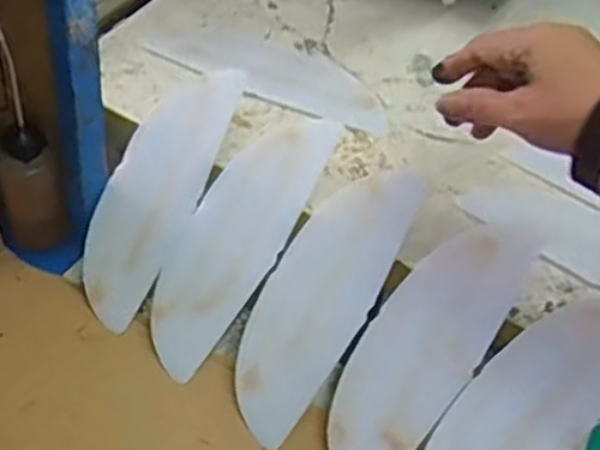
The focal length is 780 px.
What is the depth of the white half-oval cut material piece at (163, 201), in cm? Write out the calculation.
Edge pixels: (238, 71), (103, 325)
Real size ≈ 22.3 cm
Size in the image = sqrt((238 - 103)^2 + (325 - 71)^2) = 288 px
Depth = focal length * real size / size in the image = 780 * 22.3 / 288 = 60.4 cm
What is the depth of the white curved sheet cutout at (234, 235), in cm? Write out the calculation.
Edge pixels: (330, 121), (174, 380)
Real size ≈ 22.3 cm
Size in the image = sqrt((330 - 174)^2 + (380 - 121)^2) = 302 px
Depth = focal length * real size / size in the image = 780 * 22.3 / 302 = 57.6 cm
